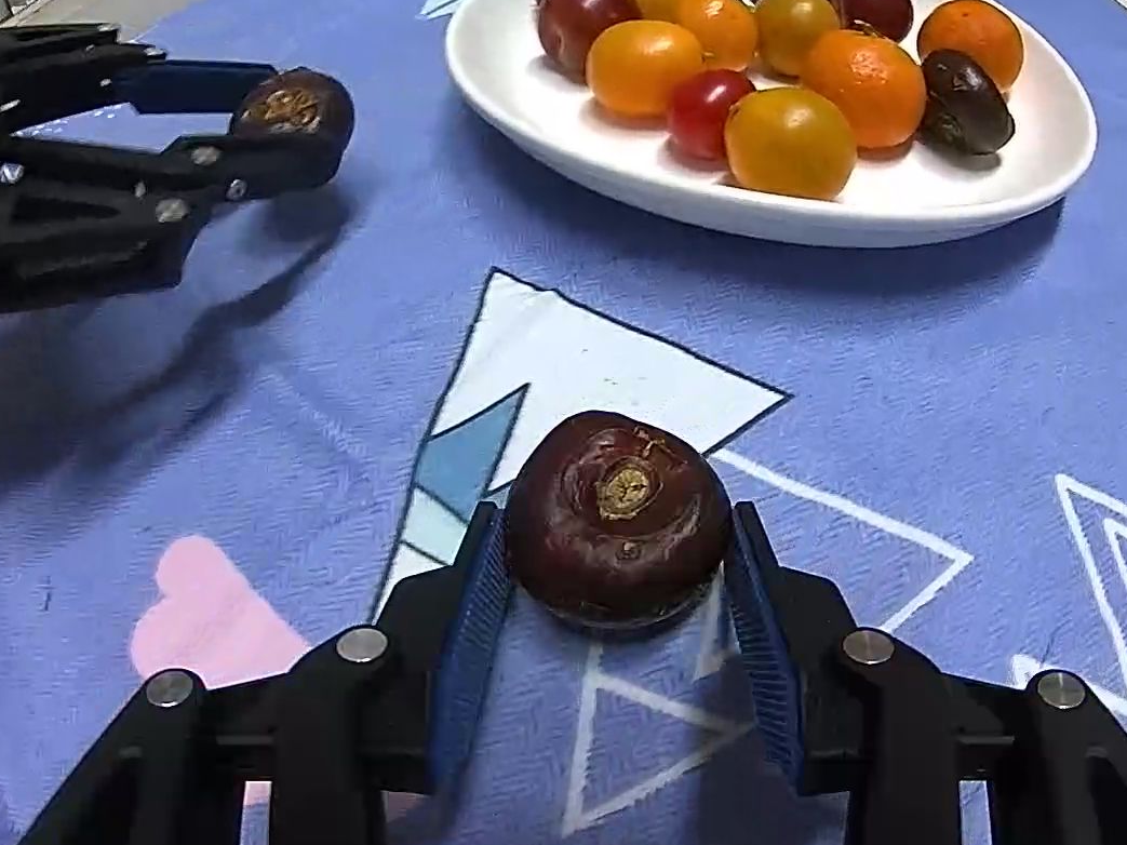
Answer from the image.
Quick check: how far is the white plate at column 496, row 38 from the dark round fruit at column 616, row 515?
0.208 m

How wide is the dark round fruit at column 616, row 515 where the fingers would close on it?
0.039 m

